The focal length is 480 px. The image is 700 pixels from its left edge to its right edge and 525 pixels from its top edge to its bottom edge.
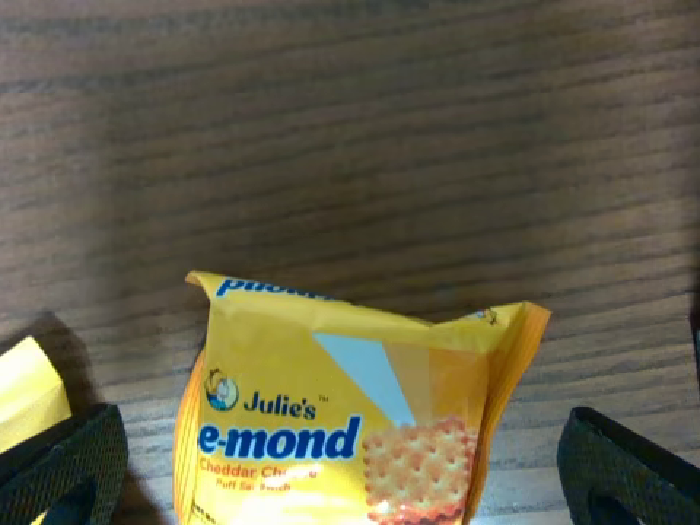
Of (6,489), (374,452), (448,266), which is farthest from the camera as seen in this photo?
(448,266)

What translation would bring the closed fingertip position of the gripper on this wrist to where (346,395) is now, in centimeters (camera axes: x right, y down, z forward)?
(0.2, -0.7, 0.1)

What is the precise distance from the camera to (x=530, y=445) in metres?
0.125

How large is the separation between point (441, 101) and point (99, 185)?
8.5cm

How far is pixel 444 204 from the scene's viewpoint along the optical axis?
0.117 meters

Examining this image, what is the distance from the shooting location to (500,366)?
101 millimetres

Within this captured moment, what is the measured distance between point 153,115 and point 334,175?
0.045 metres

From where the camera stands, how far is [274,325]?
0.317ft

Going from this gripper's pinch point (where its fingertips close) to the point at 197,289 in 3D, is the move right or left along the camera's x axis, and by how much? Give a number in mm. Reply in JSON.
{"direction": "left", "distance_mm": 35}

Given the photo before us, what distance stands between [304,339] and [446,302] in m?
0.041

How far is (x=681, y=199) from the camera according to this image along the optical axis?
0.118 meters

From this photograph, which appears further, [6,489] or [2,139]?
[2,139]

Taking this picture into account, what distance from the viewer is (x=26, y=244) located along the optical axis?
0.114 meters

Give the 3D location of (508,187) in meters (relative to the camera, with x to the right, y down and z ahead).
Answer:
(0.039, -0.018, 0.117)

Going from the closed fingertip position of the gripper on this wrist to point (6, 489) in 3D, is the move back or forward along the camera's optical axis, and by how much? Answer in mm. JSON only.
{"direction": "back", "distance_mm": 33}

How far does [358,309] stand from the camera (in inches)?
3.94

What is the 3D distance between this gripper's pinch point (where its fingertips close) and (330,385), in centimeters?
0.9

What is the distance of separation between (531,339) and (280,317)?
5.6cm

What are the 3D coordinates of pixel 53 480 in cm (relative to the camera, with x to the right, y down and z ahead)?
(-4.6, 3.4, 7.2)

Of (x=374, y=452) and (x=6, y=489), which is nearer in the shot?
(x=6, y=489)

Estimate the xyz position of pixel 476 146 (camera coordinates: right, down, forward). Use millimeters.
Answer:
(30, -28, 115)

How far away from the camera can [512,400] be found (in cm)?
12.3

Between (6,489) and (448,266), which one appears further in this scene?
(448,266)

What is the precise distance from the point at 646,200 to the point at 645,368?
0.141 ft

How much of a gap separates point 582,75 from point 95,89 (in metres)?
0.116

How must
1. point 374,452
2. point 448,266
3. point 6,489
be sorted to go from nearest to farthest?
point 6,489, point 374,452, point 448,266

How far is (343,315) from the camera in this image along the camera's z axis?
3.85 inches
